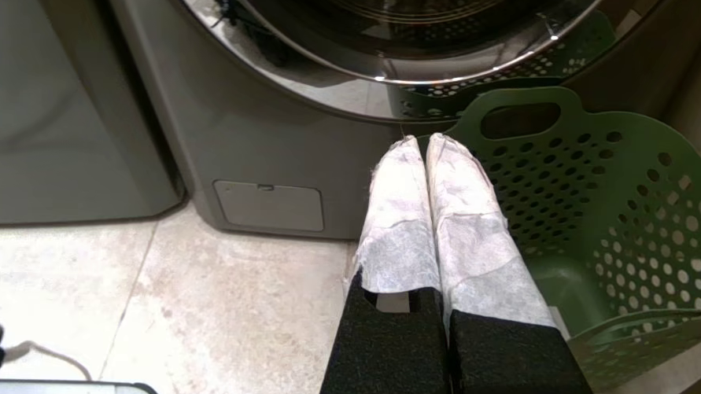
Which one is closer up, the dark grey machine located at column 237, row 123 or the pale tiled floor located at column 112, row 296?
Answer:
dark grey machine
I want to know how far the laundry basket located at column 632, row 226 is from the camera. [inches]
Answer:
27.1
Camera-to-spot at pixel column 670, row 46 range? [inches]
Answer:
21.6
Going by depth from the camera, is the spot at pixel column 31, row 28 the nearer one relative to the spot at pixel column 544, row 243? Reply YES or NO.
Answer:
YES
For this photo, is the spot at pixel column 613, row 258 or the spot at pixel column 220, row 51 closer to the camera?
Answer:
spot at pixel column 220, row 51
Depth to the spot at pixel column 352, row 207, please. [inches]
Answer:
30.8
